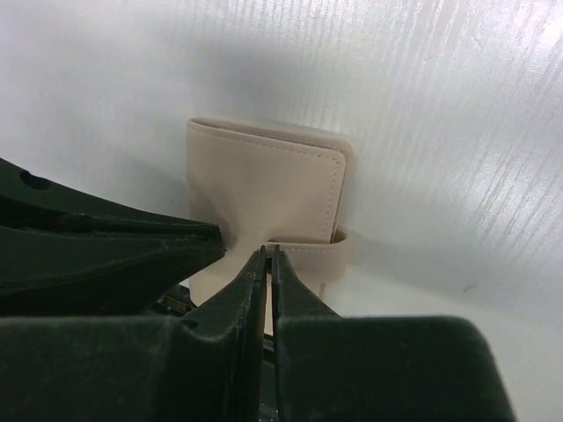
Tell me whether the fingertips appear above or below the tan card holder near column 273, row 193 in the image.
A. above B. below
B. below
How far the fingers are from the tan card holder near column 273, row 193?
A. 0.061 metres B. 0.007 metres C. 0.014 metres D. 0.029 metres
D. 0.029 metres
